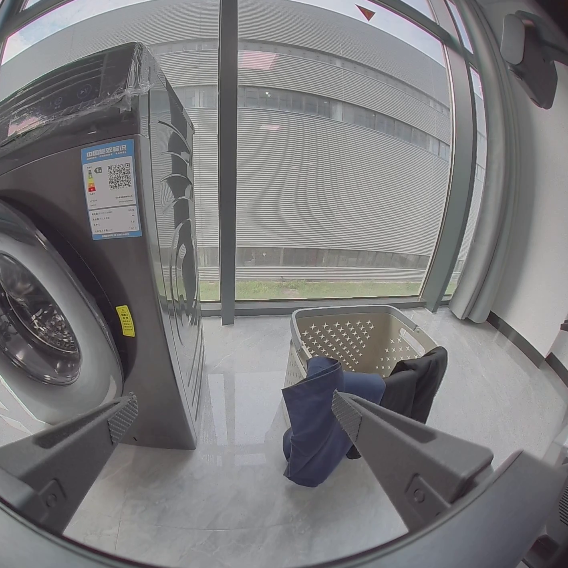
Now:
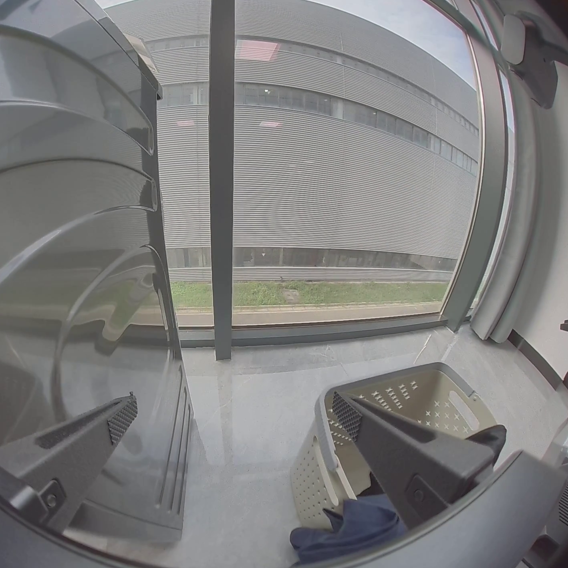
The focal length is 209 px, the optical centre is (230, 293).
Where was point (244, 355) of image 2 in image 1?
[245, 321]
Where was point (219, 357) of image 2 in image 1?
[225, 323]
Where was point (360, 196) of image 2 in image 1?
[336, 194]
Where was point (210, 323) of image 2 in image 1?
[217, 298]
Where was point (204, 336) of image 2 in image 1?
[212, 307]
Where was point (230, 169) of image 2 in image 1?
[235, 176]
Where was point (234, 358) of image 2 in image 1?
[237, 323]
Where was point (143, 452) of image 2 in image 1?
[185, 332]
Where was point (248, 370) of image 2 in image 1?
[248, 332]
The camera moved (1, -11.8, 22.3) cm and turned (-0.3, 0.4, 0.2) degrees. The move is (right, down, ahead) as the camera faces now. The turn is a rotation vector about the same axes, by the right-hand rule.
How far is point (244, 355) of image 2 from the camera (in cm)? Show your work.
In image 1: (245, 321)
Lens distortion: small
With the camera's turn undone = (245, 321) rotated by (0.3, -0.4, -0.2) degrees = (244, 320)
Parallax in y = 320 - 355 = -35 px
Pixels from centre = 320 - 293 = 27 px
Depth = (focal length * move down - pixels from centre * move ahead) / parallax = (209 * (-11.8) - 27 * 22.3) / (-35) = (-2466.2 - 602.1) / (-35) = -3068.3 / (-35) = 87.7 cm
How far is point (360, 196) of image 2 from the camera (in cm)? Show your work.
In image 1: (336, 194)
Lens distortion: too large to triangulate
Depth ~ 71.3 cm
